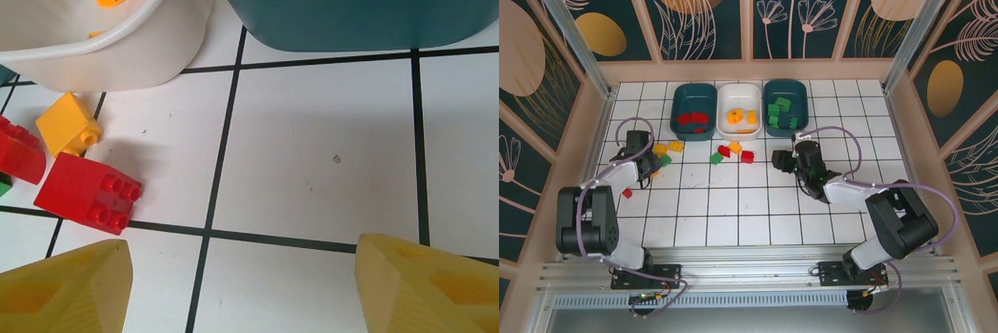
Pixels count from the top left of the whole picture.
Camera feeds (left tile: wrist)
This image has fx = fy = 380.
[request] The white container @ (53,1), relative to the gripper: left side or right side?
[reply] It's left for the white container @ (53,1).
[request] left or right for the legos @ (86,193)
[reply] I'm going with left.
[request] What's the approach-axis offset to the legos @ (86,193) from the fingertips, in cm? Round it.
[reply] That'd be 9 cm.
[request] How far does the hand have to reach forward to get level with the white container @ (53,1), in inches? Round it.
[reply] About 10 in.
